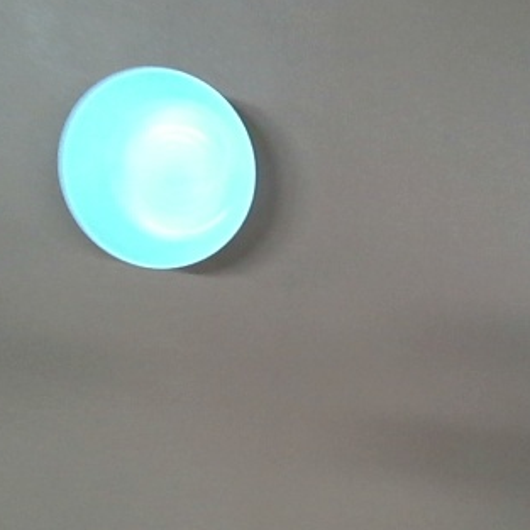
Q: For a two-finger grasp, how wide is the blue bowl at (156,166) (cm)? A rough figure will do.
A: Width-wise, the blue bowl at (156,166) comes in at 12 cm.
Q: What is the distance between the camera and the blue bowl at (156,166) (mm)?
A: The blue bowl at (156,166) appears at a camera distance of 436 mm.
